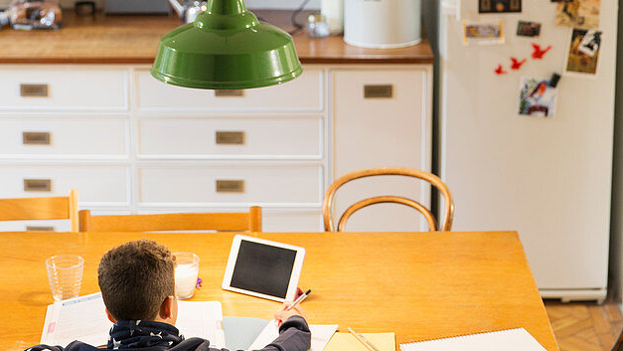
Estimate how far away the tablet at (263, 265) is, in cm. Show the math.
Edges: (227, 260), (300, 277)
Real size ≈ 19.1 cm
Size in pixels = √((300 - 227)² + (277 - 260)²) = 75 px
Focal length ≈ 1180 px
Distance from the camera = focal length · real size / size in pixels = 1180 · 19.1 / 75 = 300.5 cm
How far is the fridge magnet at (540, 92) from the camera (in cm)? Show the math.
Edges: (552, 73), (552, 116)
Real size ≈ 16.4 cm
Size in pixels = 116 - 73 = 43 px
Distance from the camera = focal length · real size / size in pixels = 1180 · 16.4 / 43 = 450.0 cm
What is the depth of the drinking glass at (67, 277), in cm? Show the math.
Edges: (64, 254), (64, 300)
Real size ≈ 11.5 cm
Size in pixels = 300 - 254 = 46 px
Distance from the camera = focal length · real size / size in pixels = 1180 · 11.5 / 46 = 295.0 cm
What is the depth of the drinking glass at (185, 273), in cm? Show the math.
Edges: (186, 252), (187, 299)
Real size ≈ 12.0 cm
Size in pixels = √((187 - 186)² + (299 - 252)²) = 47 px
Distance from the camera = focal length · real size / size in pixels = 1180 · 12.0 / 47 = 301.3 cm
